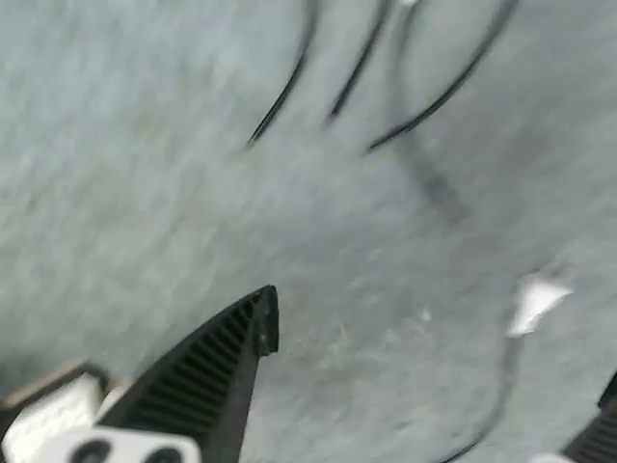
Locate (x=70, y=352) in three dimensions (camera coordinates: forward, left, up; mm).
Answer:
(255, 144, -71)

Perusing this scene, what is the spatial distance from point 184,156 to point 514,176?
189 mm

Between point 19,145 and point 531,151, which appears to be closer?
point 19,145

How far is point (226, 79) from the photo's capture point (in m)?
0.225

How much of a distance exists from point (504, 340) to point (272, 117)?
20.4 centimetres

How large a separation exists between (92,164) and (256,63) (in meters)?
0.101

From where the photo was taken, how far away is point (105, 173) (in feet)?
0.755

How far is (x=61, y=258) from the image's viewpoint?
23.9 centimetres

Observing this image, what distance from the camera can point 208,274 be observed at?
0.821 ft

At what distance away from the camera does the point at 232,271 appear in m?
0.251

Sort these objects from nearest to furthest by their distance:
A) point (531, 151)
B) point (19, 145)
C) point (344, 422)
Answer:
point (19, 145) < point (531, 151) < point (344, 422)

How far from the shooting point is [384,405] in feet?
0.949

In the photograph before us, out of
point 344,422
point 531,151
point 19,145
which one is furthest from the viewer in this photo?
point 344,422

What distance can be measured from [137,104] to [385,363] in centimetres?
21.0

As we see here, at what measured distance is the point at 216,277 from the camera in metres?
0.251

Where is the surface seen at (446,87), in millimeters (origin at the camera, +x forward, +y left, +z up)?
(241, -71, 80)

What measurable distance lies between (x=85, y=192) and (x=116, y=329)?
81 millimetres

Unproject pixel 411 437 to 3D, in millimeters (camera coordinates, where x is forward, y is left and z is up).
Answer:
(299, -64, -141)

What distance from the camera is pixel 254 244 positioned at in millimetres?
249

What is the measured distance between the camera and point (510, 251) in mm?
269

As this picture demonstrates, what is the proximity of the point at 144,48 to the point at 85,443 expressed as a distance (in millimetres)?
200

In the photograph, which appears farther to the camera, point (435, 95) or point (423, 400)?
point (423, 400)
